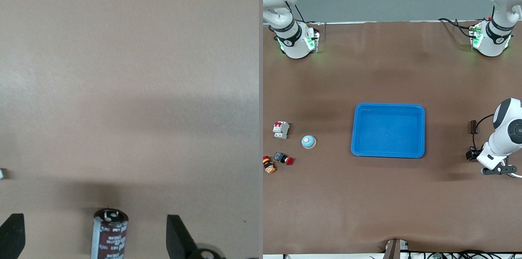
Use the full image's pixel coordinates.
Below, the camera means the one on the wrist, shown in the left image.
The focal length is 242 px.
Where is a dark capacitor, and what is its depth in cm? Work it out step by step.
Pixel: (110, 241)
Edge pixels: (91, 239), (125, 242)
Span in pixels = √((125 − 91)² + (242 − 239)²) = 34 px
True span ≈ 2.9 cm
Depth = focal length × true span / span in pixels = 242 × 2.9 / 34 = 20.6 cm
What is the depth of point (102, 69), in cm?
20.4
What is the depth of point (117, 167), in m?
0.217
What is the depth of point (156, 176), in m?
0.218
